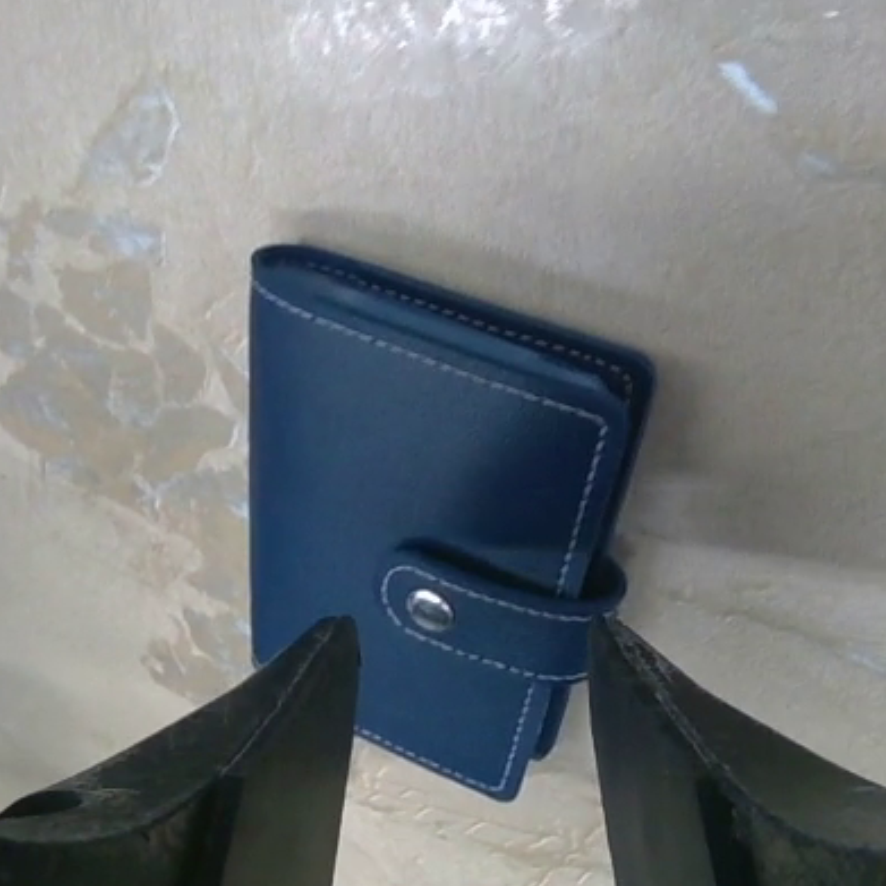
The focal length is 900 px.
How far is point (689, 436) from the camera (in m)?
0.153
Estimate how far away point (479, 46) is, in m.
0.135
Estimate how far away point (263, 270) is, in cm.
15.5
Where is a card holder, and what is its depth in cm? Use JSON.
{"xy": [443, 438], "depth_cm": 15.2}
